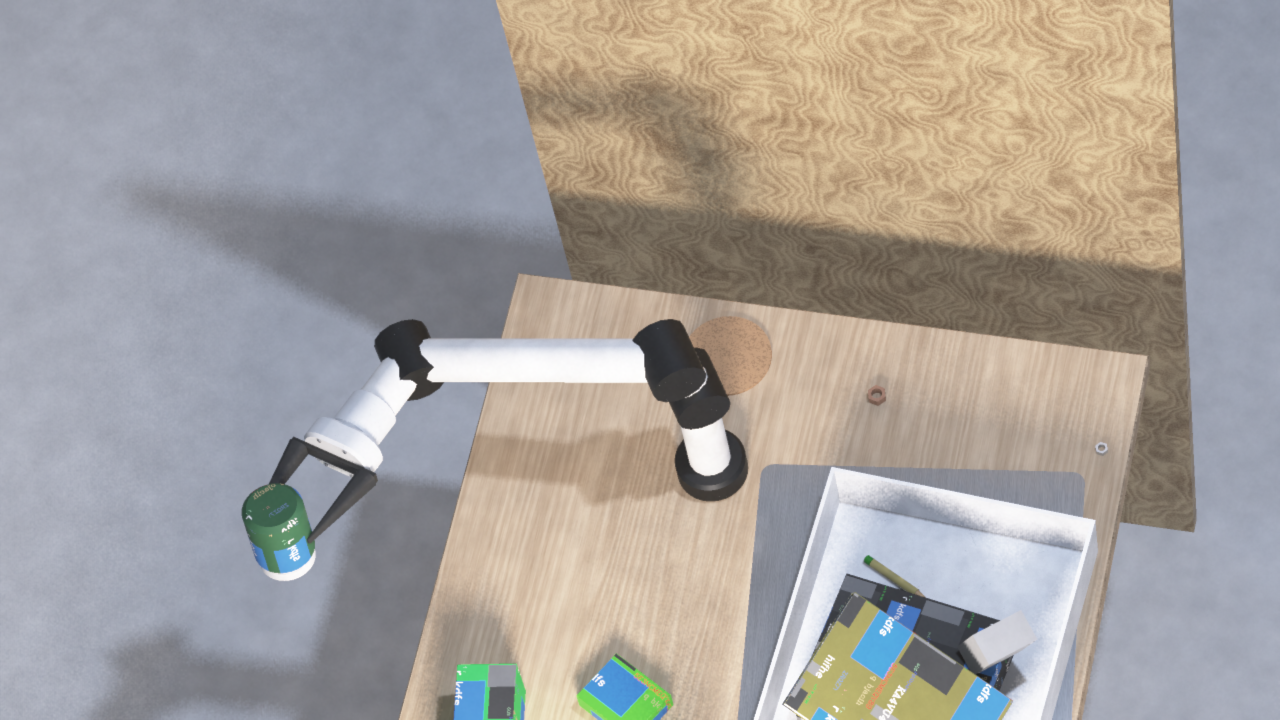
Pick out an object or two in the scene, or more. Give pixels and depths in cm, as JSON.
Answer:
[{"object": "block", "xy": [997, 642], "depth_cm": 494.5}, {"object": "nut", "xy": [874, 391], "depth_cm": 523.5}]

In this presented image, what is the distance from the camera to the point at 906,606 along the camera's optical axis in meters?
5.034

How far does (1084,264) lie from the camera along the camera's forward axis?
211.94 inches

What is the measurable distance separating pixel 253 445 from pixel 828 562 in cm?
125.8

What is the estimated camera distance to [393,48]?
644.5cm

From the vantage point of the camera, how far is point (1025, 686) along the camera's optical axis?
5.033 metres

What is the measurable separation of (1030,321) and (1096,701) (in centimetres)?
56.9

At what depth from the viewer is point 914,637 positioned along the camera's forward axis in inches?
194.03

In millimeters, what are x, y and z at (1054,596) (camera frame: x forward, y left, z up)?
(5082, -457, -261)

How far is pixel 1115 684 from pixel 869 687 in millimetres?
987

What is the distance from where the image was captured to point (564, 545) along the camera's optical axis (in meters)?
5.194

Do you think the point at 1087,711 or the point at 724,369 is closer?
the point at 724,369

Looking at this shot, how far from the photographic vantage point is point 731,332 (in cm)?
529.8

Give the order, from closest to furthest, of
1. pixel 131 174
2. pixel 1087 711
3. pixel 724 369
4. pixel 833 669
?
1. pixel 833 669
2. pixel 724 369
3. pixel 1087 711
4. pixel 131 174

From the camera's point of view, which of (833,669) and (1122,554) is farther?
(1122,554)

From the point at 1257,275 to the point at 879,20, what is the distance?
123.6 cm

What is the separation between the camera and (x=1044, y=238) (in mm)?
5351

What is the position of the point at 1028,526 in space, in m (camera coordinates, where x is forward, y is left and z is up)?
(5.092, -0.429, -0.184)
